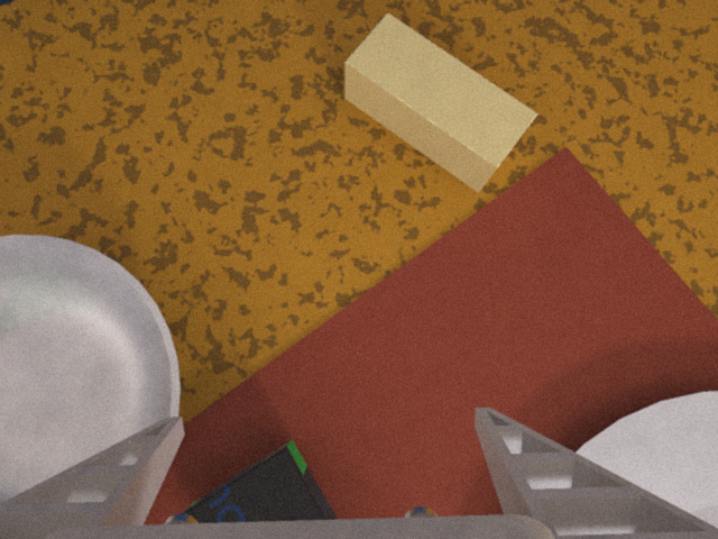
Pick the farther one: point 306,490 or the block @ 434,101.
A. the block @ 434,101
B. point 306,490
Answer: A
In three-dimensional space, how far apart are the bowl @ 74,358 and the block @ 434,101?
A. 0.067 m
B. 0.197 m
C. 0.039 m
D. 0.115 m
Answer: B
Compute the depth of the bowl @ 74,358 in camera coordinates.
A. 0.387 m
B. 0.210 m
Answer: B
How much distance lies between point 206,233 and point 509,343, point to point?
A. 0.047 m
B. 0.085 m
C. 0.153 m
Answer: C
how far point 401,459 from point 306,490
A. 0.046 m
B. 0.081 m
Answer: A
